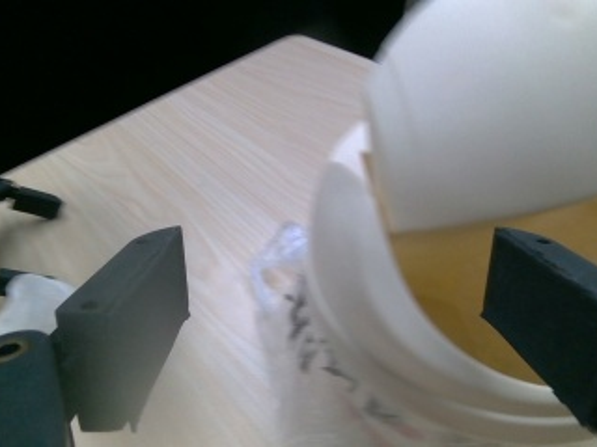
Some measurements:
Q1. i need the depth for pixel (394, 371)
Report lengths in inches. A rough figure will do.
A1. Around 5 in.

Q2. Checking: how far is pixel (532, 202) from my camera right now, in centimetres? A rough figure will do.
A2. Estimated at 10 cm.

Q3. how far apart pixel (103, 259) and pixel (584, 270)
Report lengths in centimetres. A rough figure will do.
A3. I'd say 36 cm.

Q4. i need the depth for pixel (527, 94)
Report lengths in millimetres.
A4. 101 mm from the camera.

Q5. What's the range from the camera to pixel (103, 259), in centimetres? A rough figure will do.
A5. That's 35 cm.

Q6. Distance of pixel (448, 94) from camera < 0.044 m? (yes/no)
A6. No.

